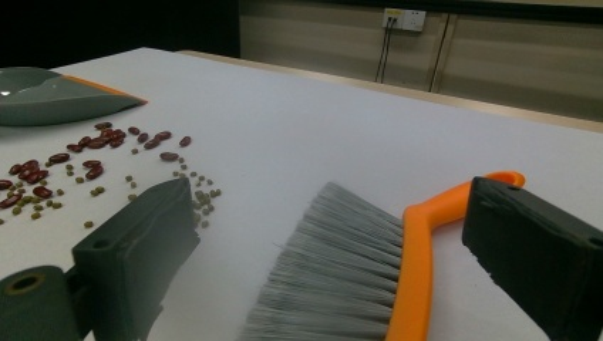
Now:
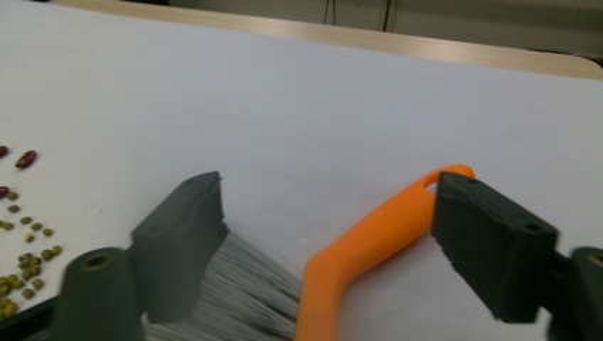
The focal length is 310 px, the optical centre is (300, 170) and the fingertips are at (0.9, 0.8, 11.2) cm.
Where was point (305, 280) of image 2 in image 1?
[403, 217]
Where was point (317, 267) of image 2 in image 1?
[412, 212]
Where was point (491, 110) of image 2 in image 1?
[538, 147]
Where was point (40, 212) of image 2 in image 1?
[201, 170]
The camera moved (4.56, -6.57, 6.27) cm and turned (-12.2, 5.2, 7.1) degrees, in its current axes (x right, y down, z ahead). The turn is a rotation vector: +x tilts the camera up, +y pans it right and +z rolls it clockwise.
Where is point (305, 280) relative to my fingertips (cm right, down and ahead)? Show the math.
Match in image 1: (403, 217)
Lens distortion: small
Corrected for the turn = (403, 217) rotated by (12.2, -5.2, -7.1) degrees = (373, 139)
Shift in y = 139 - 280 = -141 px
Pixels from centre = 139 - 170 = -31 px
Depth = (focal length * move down - pixels from centre * move ahead) / shift = (310 * (-6.57) - (-31) * 6.27) / (-141) = (-2036.7 - (-194.37)) / (-141) = -1842.33 / (-141) = 13.1 cm
Right of the camera = (x - centre x) * depth / focal length = (305 - 300) * 13.1 / 310 = 0.2 cm
Down from the camera = (y - centre y) * depth / focal length = (280 - 170) * 13.1 / 310 = 4.6 cm
Offset = (right, down, depth) - fingertips = (0.2, 4.6, 13.1) - (0.9, 0.8, 11.2) = (-0.7, 3.8, 1.9) cm
Is that point where the fingertips would close? no
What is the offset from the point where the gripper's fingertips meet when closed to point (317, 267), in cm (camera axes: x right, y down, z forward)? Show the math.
Match in image 1: (412, 212)
Lens distortion: small
Corrected for the turn = (412, 212) rotated by (12.2, -5.2, -7.1) degrees = (381, 134)
Shift in y = 134 - 267 = -133 px
Pixels from centre = 134 - 170 = -36 px
Depth = (focal length * move down - pixels from centre * move ahead) / shift = (310 * (-6.57) - (-36) * 6.27) / (-133) = (-2036.7 - (-225.72)) / (-133) = -1810.98 / (-133) = 13.6 cm
Right of the camera = (x - centre x) * depth / focal length = (317 - 300) * 13.6 / 310 = 0.7 cm
Down from the camera = (y - centre y) * depth / focal length = (267 - 170) * 13.6 / 310 = 4.3 cm
Offset = (right, down, depth) - fingertips = (0.7, 4.3, 13.6) - (0.9, 0.8, 11.2) = (-0.2, 3.5, 2.4) cm
Is that point where the fingertips would close? no
